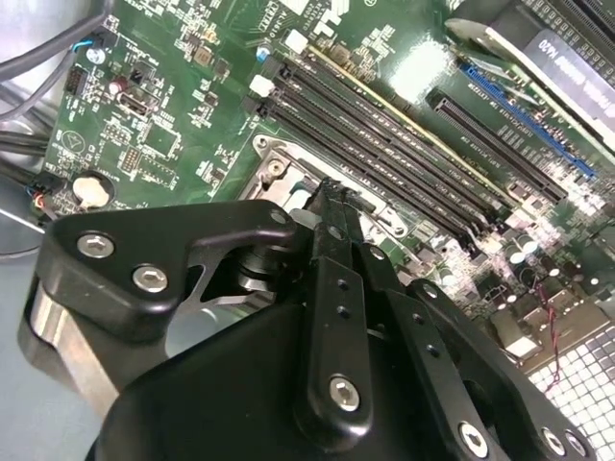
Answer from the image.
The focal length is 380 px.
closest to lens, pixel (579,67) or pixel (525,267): pixel (579,67)
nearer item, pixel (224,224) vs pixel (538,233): pixel (224,224)
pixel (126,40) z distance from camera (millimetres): 176
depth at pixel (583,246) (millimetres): 225
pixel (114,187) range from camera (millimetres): 218
